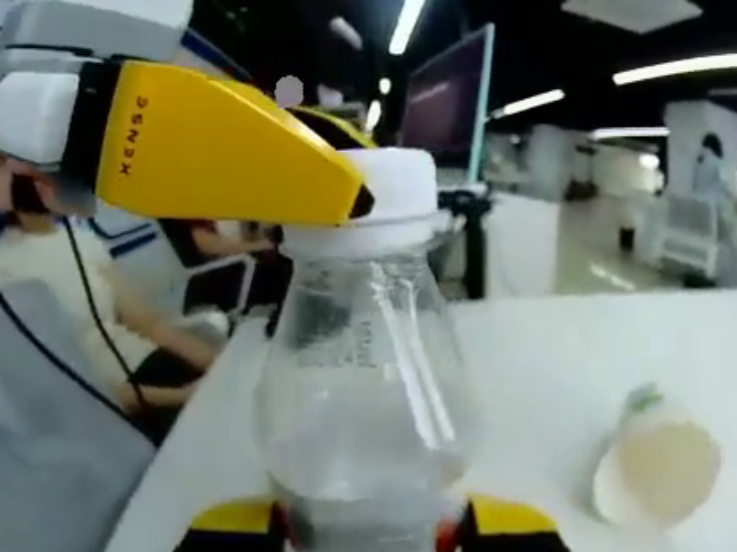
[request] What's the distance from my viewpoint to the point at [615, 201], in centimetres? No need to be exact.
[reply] Roughly 397cm from the viewpoint.
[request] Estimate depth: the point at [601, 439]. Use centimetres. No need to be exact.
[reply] It's about 21cm away.
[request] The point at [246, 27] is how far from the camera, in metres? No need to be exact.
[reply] Its depth is about 3.16m.
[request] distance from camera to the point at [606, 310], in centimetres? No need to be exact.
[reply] I'd estimate 44cm.
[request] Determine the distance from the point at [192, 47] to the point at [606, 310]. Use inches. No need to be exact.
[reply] Roughly 136in in a straight line.
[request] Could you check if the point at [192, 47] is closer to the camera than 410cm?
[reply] Yes
